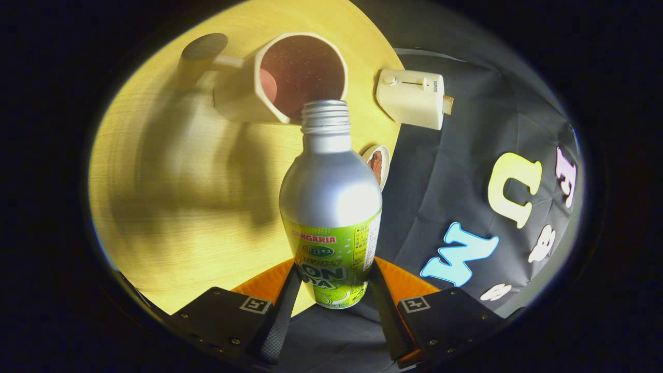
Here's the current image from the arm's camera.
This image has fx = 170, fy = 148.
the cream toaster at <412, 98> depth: 31 cm
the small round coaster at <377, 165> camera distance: 50 cm
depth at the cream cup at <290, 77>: 16 cm
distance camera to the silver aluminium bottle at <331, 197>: 8 cm
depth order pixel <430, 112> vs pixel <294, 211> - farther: Pixel <430, 112>
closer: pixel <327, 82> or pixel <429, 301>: Pixel <429, 301>
